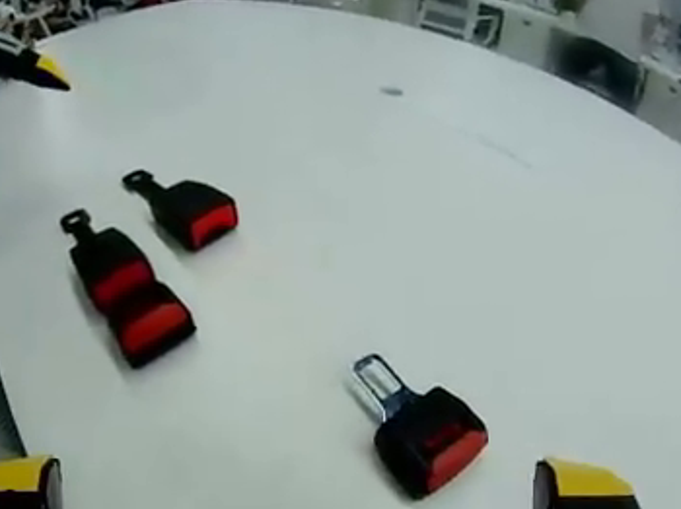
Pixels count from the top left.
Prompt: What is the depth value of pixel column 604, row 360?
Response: 295 mm

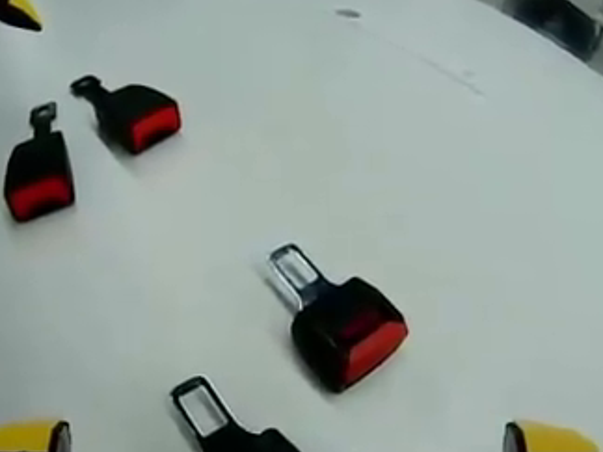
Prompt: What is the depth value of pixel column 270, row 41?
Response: 482 mm

